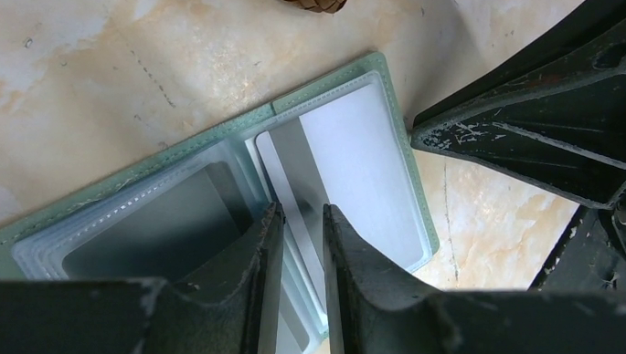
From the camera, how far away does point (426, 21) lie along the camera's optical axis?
184 millimetres

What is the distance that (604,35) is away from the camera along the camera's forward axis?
124mm

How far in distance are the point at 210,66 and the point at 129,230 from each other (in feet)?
0.202

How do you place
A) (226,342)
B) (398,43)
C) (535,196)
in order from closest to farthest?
(226,342), (398,43), (535,196)

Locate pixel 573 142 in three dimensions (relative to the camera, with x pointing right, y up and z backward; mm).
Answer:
(96, 13, -147)

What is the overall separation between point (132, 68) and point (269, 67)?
48 mm

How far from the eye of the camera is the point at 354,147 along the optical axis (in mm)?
167

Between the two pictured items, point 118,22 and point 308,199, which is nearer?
point 118,22

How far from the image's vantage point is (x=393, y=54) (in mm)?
177

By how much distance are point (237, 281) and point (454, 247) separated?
0.546 feet

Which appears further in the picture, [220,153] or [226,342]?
[220,153]

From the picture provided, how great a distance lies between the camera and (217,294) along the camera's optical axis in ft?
0.233

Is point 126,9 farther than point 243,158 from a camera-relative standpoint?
No

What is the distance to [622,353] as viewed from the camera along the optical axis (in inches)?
1.22

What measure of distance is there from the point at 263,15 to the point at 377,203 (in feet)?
0.305

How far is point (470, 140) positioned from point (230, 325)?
13.6 centimetres

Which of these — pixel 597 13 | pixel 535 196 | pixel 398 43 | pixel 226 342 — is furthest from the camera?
pixel 535 196

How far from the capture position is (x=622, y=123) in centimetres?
14.2

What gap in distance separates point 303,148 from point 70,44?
8.5 cm

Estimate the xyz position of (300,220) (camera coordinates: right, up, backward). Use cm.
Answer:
(-0.5, -1.7, -15.8)

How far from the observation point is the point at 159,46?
126 mm

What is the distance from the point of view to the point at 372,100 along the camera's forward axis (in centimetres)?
16.8

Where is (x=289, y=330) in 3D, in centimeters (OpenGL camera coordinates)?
(-1.0, -6.3, -16.3)
